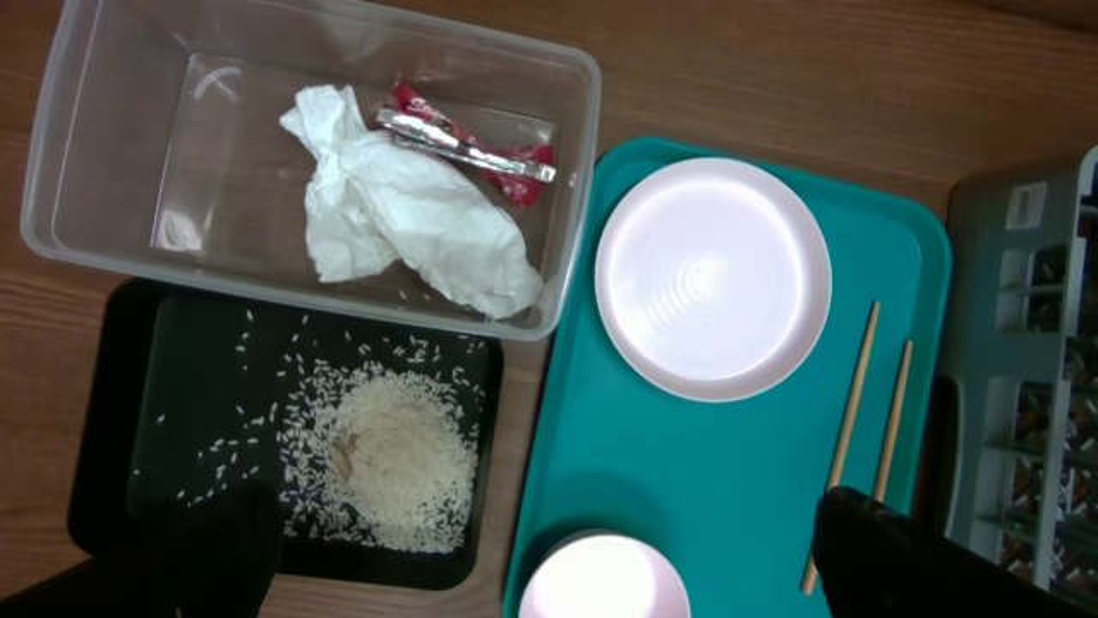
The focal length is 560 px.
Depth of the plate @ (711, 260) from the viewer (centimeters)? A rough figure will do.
44
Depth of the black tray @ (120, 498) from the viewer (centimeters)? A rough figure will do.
40
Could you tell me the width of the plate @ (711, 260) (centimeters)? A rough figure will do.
19
